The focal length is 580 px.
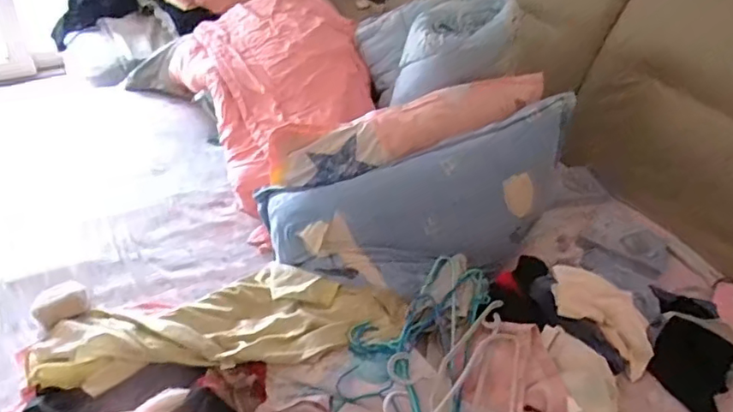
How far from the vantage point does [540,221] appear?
5.005 ft

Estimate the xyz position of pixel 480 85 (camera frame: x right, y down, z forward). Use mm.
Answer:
(300, -316, 1529)

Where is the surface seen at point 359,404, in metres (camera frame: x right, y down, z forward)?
(-0.013, 0.348, 1.025)

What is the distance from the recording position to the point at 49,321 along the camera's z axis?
3.716ft

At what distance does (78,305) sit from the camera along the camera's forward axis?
1.15 meters

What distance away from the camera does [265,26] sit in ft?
5.75

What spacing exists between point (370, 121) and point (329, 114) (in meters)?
0.25

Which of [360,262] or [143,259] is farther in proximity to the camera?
[143,259]

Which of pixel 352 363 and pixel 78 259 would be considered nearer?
pixel 352 363

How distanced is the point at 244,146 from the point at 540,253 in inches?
31.84

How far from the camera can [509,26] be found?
146.9 centimetres

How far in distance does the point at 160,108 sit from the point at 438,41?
100.0 centimetres

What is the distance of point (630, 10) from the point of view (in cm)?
219.2

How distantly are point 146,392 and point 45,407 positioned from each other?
0.525 feet

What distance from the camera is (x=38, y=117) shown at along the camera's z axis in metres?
1.85

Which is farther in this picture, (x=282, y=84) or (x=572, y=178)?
(x=572, y=178)

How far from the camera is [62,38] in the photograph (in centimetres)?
248.8

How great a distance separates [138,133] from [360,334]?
3.528ft

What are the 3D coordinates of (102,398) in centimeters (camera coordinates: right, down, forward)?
(-45.0, 32.9, 99.8)

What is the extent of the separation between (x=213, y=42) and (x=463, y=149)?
937 mm

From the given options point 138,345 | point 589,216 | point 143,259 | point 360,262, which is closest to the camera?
point 138,345

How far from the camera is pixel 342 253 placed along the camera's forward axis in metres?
1.19

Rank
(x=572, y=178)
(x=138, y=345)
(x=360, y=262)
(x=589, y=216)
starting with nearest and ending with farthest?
(x=138, y=345)
(x=360, y=262)
(x=589, y=216)
(x=572, y=178)
